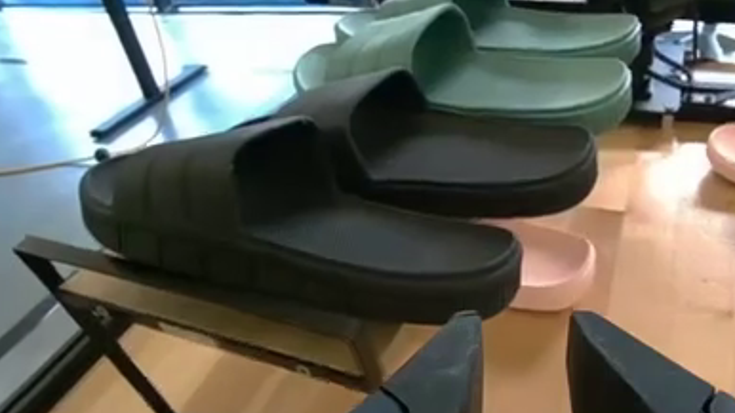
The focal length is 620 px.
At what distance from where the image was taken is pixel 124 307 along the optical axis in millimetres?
336

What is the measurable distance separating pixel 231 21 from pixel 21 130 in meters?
1.438

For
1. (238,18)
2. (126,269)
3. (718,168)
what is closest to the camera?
(126,269)

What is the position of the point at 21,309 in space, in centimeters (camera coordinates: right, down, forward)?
(-104.8, 32.0, 203.6)

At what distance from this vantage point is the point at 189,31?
4.065 metres

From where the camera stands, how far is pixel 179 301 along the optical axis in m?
0.312

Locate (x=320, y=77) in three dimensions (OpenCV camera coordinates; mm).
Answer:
(-33, -96, 478)

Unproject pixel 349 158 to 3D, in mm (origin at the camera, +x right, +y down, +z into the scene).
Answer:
(-9, -26, 356)

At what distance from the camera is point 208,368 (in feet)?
1.631

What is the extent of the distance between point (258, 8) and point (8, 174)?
5.577 ft

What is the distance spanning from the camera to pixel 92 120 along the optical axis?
3202 millimetres

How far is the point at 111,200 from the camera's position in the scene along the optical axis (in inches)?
12.21

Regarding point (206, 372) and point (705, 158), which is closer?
point (206, 372)

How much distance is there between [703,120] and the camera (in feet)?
2.316

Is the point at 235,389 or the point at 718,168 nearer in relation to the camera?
the point at 235,389

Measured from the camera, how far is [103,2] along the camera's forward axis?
309.8 cm

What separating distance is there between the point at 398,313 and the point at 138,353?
0.337m

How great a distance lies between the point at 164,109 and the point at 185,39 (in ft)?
3.323

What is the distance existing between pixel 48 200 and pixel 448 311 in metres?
2.673

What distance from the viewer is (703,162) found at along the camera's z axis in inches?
24.73

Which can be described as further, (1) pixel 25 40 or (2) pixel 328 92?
(1) pixel 25 40

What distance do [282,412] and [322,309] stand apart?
0.685 ft

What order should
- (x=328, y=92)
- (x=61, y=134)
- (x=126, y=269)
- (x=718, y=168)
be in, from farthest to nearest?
1. (x=61, y=134)
2. (x=718, y=168)
3. (x=328, y=92)
4. (x=126, y=269)
